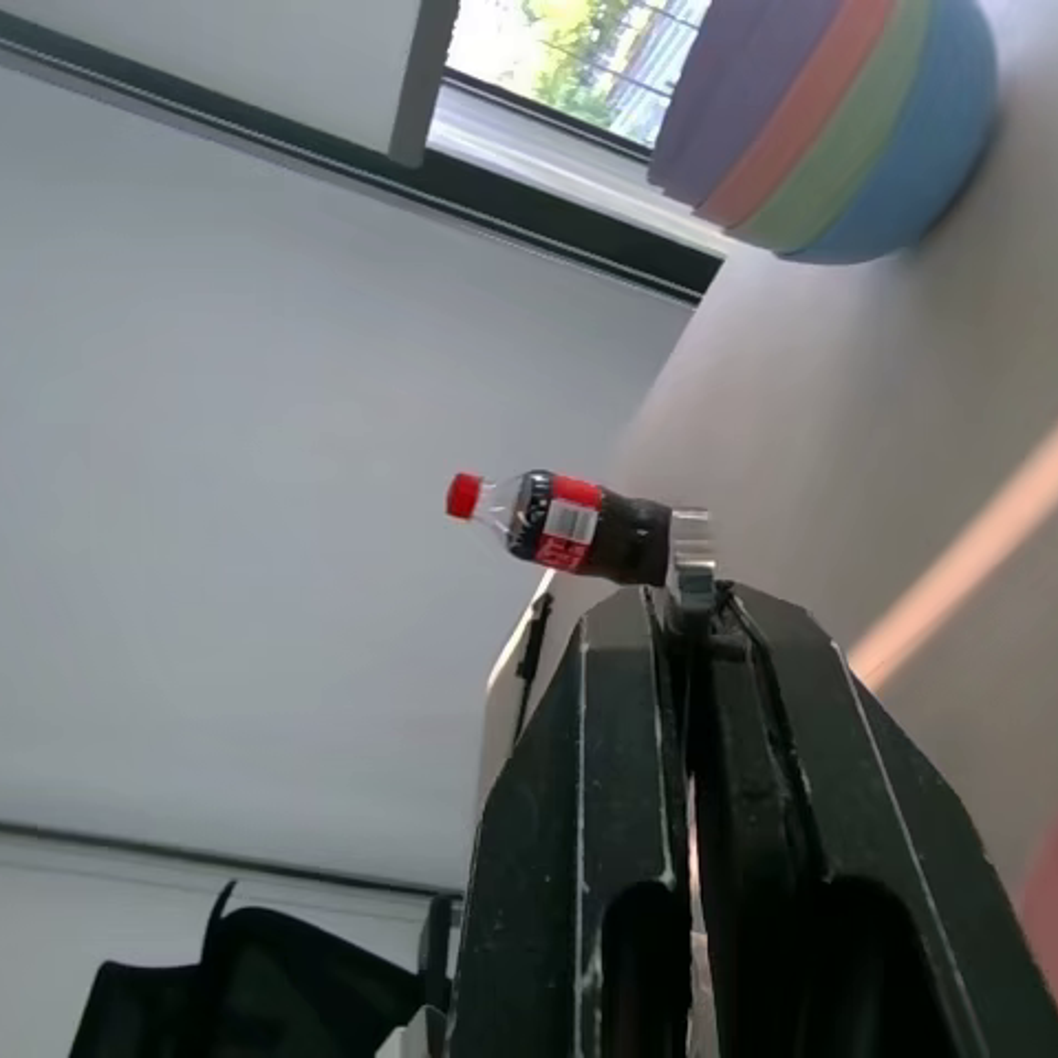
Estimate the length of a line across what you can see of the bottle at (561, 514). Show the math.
True span ~ 5.3 cm
Endpoints: (549, 564), (571, 479)
Span in the image = sqrt((571 - 549)**2 + (564 - 479)**2) = 88 px
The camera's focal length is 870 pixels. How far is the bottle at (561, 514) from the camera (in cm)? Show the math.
Depth = focal length * true span / span in the image = 870 * 5.3 / 88 = 52.4 cm
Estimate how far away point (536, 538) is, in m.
0.52
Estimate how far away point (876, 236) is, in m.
0.35
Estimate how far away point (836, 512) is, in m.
0.38
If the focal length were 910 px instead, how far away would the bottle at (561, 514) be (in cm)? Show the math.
Depth = focal length * true span / span in the image = 910 * 5.3 / 88 = 54.8 cm
